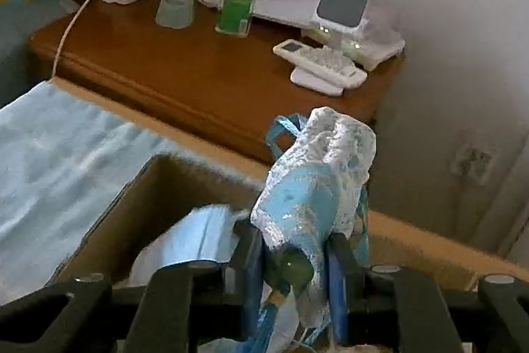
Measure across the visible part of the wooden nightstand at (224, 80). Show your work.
True span ≈ 45.0 cm
Opposite edges: (68, 37), (372, 121)
Apparent span = √((372 − 68)² + (121 − 37)²) = 315 px
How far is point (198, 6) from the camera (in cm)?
85.4
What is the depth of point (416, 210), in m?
1.067
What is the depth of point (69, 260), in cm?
25.1
